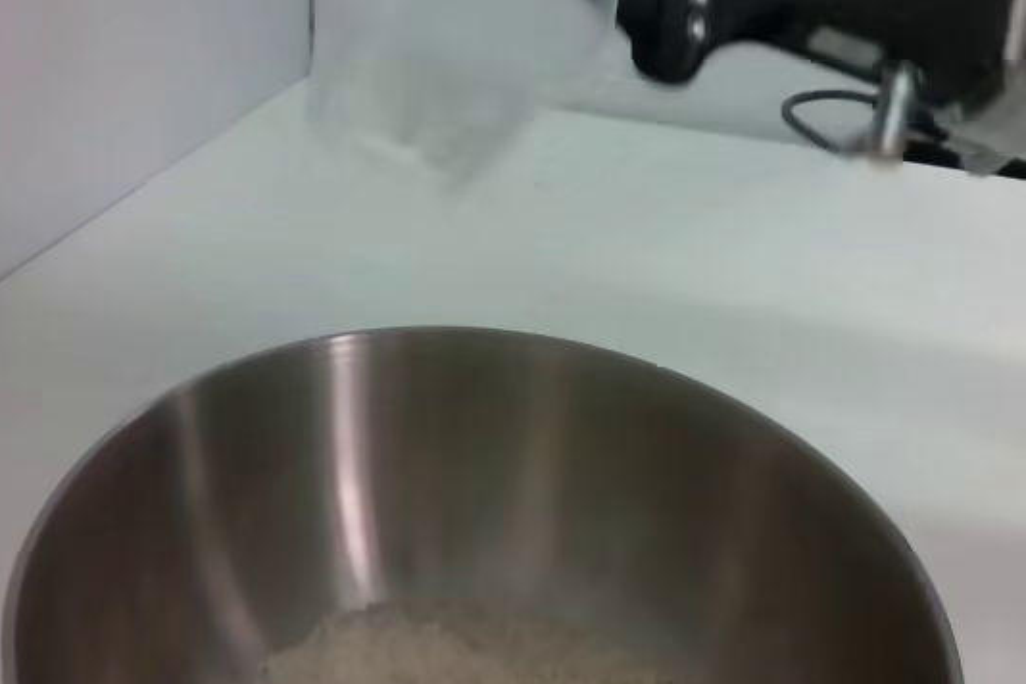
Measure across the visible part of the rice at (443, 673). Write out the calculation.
Physical size ≈ 12.1 cm
Edges: (264, 673), (656, 673)
Apparent size = 656 - 264 = 392 px
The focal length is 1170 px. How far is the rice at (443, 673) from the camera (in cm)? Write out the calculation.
Distance from the camera = focal length × physical size / apparent size = 1170 × 12.1 / 392 = 36.1 cm
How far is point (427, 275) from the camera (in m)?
0.607
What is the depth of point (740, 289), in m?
0.605
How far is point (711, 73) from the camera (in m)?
0.789
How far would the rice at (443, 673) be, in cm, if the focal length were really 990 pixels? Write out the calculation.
Distance from the camera = focal length × physical size / apparent size = 990 × 12.1 / 392 = 30.6 cm
